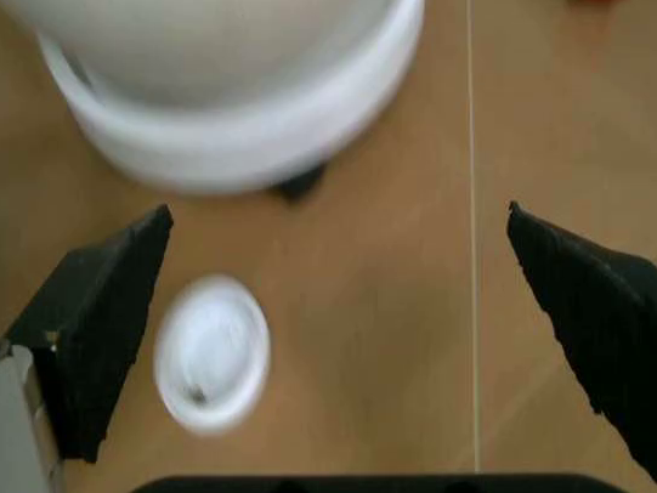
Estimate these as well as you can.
Could you tell me the width of the white lid? No need to be exact. Tell me briefly.
Answer:
My estimate is 10 centimeters.
what depth is the white lid at
No need to be exact. Tell me briefly.
Answer:
The camera is 33 centimeters from the white lid.
